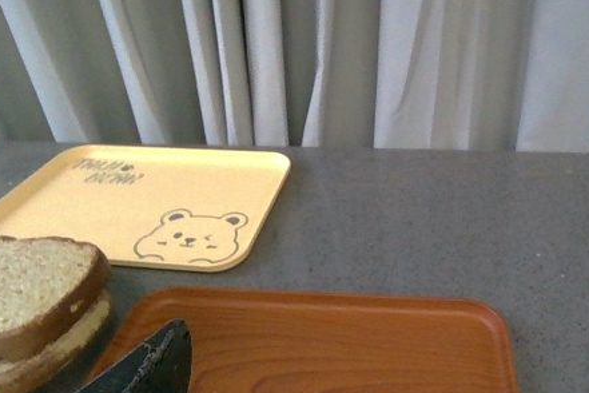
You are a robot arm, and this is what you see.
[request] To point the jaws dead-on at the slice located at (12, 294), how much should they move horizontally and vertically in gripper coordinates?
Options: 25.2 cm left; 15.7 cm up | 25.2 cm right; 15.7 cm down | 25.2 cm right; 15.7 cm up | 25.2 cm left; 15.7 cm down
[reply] 25.2 cm left; 15.7 cm down
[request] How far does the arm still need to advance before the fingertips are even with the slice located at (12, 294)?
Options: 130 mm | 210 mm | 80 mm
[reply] 210 mm
